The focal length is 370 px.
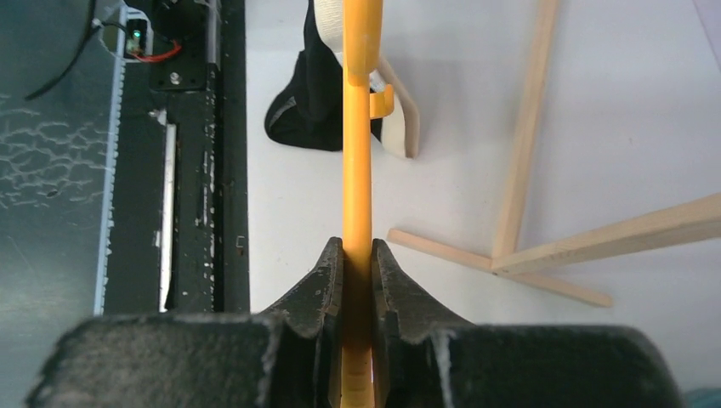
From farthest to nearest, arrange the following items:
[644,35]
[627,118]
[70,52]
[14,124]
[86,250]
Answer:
[644,35] > [627,118] > [70,52] > [14,124] > [86,250]

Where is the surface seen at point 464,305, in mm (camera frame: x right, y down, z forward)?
(120, 120, 433)

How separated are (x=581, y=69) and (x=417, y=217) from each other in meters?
0.342

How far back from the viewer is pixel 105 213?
0.430 metres

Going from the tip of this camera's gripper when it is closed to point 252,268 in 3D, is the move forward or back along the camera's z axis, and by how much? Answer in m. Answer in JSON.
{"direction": "forward", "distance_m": 0.280}

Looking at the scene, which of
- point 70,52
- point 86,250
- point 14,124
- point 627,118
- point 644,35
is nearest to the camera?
point 86,250

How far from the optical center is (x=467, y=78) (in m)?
0.517

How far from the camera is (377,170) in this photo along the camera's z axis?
18.55 inches

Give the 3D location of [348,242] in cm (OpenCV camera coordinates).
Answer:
(-0.5, 1.3, 12.3)

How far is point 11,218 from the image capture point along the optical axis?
1.382 ft

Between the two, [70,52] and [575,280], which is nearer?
[575,280]

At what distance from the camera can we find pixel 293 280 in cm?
42.9

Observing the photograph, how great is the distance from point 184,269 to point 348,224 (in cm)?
36.5

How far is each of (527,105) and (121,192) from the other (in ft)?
1.754

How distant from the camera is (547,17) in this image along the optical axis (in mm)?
537

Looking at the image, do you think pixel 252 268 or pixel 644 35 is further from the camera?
pixel 644 35

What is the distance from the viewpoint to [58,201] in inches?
16.92

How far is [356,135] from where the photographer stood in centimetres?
12.8

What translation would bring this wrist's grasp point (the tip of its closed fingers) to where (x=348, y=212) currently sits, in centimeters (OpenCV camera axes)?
(-0.4, -1.4, -2.5)

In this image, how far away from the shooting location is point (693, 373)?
0.430 m

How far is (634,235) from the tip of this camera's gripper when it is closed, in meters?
0.180

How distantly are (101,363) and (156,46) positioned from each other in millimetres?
570

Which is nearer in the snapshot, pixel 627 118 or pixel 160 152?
pixel 160 152

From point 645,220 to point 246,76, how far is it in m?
0.468

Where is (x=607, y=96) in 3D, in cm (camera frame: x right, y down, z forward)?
(35.4, -15.6, 52.6)

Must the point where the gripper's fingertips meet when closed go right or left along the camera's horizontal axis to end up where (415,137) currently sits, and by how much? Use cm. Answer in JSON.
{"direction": "right", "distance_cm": 6.5}

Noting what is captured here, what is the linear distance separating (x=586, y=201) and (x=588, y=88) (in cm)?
17.3
